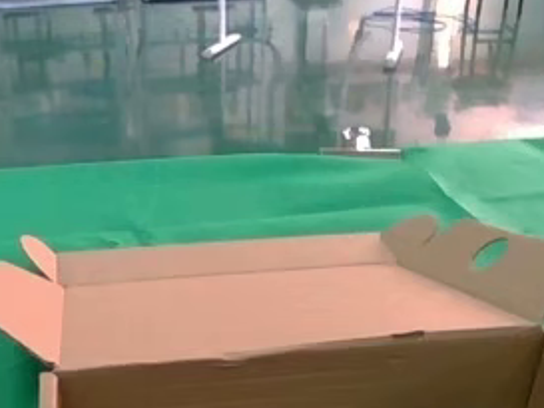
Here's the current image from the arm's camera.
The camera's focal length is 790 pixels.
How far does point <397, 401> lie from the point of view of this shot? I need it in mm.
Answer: Around 397 mm
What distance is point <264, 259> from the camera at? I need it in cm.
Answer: Around 53.6 cm
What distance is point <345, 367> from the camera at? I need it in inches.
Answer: Around 15.1 in
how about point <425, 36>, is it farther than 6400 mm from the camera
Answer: No
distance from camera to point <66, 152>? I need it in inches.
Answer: Around 103.5 in
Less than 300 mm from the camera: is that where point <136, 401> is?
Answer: No
